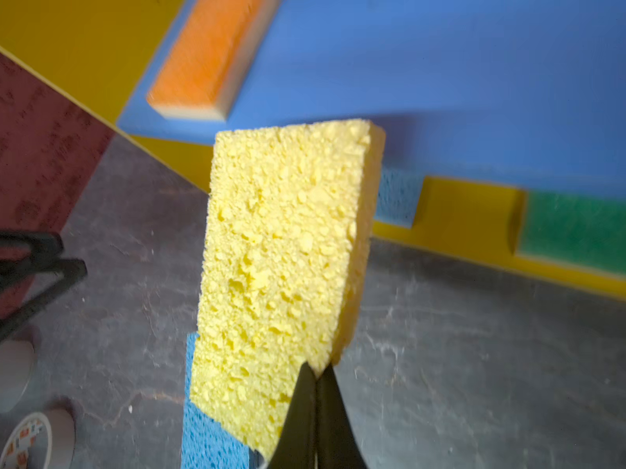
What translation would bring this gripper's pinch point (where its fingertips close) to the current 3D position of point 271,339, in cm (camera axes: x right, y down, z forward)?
(-1.4, -1.2, 0.3)

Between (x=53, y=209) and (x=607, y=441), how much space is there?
0.802 metres

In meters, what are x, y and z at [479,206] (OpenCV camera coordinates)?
(0.149, -0.024, 0.236)

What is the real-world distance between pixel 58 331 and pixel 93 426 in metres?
0.162

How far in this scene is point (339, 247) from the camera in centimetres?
8.5

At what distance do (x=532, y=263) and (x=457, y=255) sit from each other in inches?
2.03

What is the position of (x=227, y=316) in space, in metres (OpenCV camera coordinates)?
(-0.036, 0.032, 0.111)

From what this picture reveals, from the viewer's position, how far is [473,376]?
21.1 cm

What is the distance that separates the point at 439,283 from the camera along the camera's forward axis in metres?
0.240

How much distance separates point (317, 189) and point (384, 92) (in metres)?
0.090

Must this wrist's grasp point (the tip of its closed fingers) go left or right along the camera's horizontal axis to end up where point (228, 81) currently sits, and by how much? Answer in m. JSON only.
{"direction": "left", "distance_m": 0.057}

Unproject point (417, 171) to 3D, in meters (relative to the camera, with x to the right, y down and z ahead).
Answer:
(0.054, -0.030, 0.135)

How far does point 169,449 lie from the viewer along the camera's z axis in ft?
0.920

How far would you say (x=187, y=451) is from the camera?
0.258m

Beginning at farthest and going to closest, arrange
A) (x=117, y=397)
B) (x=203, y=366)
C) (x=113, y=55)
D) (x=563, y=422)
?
1. (x=117, y=397)
2. (x=113, y=55)
3. (x=563, y=422)
4. (x=203, y=366)

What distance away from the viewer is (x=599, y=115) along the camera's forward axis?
106mm

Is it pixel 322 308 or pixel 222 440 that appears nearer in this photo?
pixel 322 308

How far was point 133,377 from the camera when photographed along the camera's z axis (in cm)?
32.3

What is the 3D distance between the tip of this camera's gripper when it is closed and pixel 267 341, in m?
0.019

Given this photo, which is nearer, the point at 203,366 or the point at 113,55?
the point at 203,366

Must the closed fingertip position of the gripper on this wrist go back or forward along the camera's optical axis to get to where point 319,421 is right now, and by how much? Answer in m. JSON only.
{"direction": "back", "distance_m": 0.026}

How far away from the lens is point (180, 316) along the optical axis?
32.7 centimetres

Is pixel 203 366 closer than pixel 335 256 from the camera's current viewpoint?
No

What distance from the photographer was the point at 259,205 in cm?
10.3

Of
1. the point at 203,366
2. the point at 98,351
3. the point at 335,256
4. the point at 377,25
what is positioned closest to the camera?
the point at 335,256

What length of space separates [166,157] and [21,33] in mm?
133

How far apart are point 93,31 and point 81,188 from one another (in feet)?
1.485
